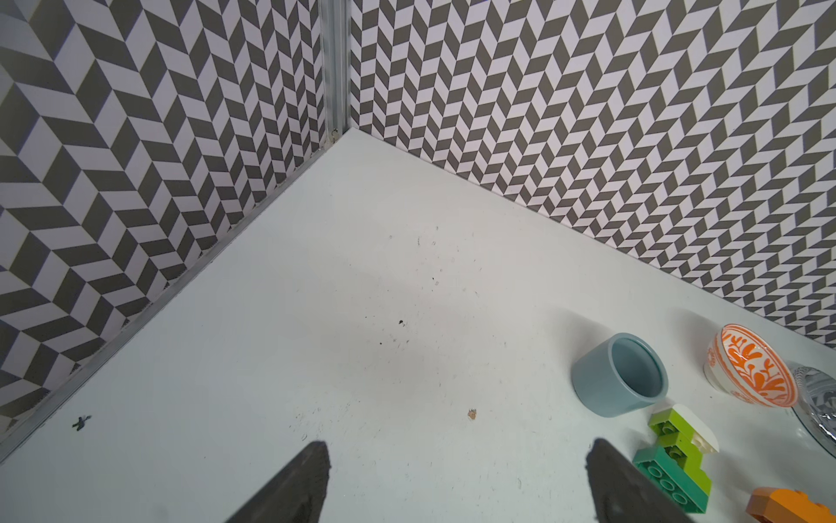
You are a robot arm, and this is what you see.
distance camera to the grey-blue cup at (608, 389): 32.5 cm
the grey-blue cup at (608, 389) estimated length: 10.0 cm
